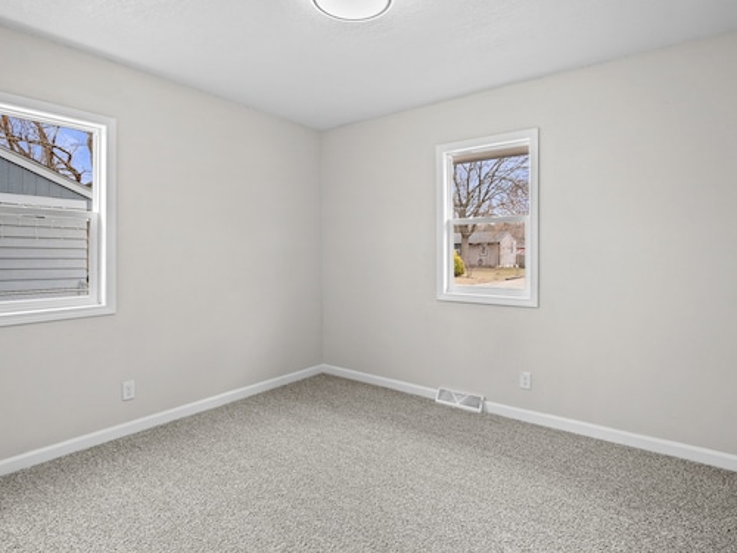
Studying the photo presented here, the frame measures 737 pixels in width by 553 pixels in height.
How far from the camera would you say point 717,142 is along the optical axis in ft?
8.61

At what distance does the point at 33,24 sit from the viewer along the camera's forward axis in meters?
2.50

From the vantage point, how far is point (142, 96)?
3.17 m

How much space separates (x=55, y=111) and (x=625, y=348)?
3953mm

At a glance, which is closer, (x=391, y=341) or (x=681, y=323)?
(x=681, y=323)

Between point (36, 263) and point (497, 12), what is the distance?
3121 mm

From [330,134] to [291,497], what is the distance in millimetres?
3417

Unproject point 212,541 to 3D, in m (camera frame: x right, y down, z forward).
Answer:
(-0.68, 1.16, 2.01)

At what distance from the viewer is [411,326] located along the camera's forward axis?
4.09 metres

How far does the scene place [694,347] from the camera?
9.05 feet

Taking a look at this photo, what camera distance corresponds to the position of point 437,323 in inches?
155

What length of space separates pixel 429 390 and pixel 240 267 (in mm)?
1972

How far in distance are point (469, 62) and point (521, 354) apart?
2.16 meters

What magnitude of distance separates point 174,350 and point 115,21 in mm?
2219

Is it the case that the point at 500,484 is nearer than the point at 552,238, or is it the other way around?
the point at 500,484

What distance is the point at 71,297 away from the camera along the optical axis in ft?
9.72

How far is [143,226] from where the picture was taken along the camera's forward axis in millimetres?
3228

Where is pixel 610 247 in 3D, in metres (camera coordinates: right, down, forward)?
(1.65, -0.20, 3.03)

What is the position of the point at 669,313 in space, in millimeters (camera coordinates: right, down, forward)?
(1902, 230, 2831)

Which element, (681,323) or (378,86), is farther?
(378,86)

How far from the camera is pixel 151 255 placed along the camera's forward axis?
3282 millimetres

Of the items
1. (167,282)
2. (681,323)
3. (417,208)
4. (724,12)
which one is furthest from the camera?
(417,208)

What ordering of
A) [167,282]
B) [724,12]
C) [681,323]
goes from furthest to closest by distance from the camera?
[167,282] > [681,323] > [724,12]
